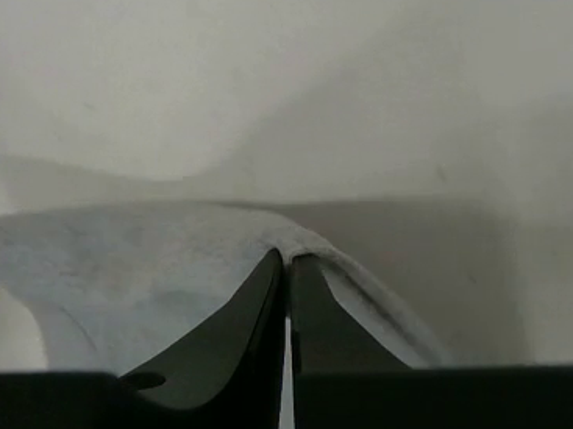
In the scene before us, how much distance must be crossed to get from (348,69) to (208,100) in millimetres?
86

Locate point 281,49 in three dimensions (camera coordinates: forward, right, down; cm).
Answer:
(26.6, -0.2, -7.2)

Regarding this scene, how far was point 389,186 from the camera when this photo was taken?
9.65 inches

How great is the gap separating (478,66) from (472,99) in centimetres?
1.2

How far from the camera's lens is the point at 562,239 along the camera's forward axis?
205mm

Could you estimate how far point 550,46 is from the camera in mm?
193

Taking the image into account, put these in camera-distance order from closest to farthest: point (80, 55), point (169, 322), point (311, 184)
point (311, 184) → point (169, 322) → point (80, 55)

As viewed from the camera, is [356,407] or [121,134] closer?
[356,407]

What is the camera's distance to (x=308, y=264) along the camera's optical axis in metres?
0.133

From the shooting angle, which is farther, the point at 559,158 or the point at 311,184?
the point at 311,184

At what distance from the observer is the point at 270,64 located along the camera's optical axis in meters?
0.272

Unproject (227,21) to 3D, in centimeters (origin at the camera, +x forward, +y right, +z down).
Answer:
(28.3, -2.8, -9.0)

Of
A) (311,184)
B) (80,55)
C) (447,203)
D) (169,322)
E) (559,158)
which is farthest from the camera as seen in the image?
(80,55)

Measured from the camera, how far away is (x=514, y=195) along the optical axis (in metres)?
0.212

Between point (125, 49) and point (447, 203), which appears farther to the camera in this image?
point (125, 49)

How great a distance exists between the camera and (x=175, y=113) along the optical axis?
32.1 centimetres

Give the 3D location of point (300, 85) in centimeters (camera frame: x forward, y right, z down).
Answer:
(26.3, 0.6, -5.6)

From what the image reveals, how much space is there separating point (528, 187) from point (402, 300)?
2.68 inches

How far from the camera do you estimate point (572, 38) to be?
188 mm

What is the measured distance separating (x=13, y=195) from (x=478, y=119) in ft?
1.201

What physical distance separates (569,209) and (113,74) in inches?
10.05

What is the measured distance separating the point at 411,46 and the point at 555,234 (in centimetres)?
8.5

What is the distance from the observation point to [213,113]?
0.302 meters
